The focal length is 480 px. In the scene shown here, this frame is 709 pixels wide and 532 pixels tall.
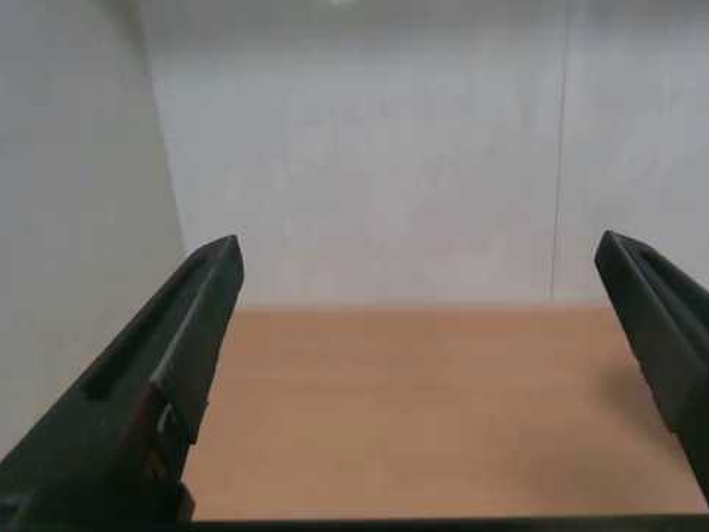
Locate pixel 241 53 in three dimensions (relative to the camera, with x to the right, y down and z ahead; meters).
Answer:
(-0.211, -0.399, 0.915)

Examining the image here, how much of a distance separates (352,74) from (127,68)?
1.328 feet

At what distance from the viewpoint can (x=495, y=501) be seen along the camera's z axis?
1.635 feet

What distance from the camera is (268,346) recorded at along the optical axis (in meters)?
0.850

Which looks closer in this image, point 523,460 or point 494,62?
point 523,460

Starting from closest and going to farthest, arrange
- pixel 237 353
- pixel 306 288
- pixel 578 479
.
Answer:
pixel 578 479, pixel 237 353, pixel 306 288

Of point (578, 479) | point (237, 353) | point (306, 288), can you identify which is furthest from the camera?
point (306, 288)

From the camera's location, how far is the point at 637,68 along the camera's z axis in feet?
2.693

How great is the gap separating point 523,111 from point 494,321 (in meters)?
0.397

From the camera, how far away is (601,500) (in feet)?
1.598

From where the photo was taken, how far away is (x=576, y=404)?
2.107 ft

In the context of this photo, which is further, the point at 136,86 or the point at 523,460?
the point at 136,86

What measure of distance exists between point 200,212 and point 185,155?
0.117 m

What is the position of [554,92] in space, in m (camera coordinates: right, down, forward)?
(0.367, -0.319, 0.853)

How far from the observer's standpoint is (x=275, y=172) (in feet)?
3.203

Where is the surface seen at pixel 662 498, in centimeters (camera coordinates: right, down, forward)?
(33.1, 25.1, 48.3)

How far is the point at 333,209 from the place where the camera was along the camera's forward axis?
98.4 cm

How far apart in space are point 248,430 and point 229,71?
663 mm

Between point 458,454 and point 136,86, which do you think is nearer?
point 458,454

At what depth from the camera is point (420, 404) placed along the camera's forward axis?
66.8 cm

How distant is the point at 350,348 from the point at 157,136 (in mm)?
569

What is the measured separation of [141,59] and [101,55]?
0.349ft

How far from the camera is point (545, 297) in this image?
98.8 centimetres
